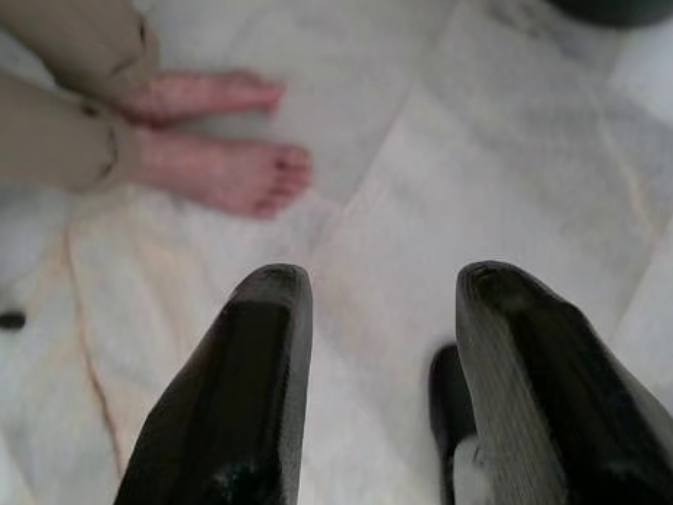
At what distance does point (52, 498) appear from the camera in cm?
71.9

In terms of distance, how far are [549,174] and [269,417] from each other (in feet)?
2.181

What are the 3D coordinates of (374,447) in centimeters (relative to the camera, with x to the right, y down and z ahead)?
(4.1, 21.8, 65.9)

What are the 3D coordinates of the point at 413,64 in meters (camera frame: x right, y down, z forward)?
(0.092, -0.229, 0.709)

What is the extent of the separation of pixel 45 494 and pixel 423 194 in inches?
22.98

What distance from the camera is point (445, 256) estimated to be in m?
0.676

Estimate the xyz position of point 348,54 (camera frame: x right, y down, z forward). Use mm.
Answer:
(14, -246, 723)

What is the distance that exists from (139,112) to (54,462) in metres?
0.438

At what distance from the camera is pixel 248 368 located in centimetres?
6.6

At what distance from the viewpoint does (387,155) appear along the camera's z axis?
700mm

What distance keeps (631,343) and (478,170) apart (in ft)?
0.833

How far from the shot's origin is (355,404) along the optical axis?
668mm

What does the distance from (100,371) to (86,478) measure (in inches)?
5.06

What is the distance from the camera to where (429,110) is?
699 mm

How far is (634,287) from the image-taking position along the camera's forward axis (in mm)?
641

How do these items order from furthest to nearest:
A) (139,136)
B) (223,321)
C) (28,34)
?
(139,136), (28,34), (223,321)

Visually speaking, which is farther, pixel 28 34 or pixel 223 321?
pixel 28 34

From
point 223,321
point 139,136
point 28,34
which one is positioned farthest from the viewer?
point 139,136

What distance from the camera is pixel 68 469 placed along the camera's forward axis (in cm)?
71.9

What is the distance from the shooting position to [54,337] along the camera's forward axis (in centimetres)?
73.8

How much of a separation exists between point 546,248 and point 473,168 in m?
0.122

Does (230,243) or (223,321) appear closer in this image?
(223,321)

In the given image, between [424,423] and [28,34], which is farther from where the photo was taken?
[424,423]
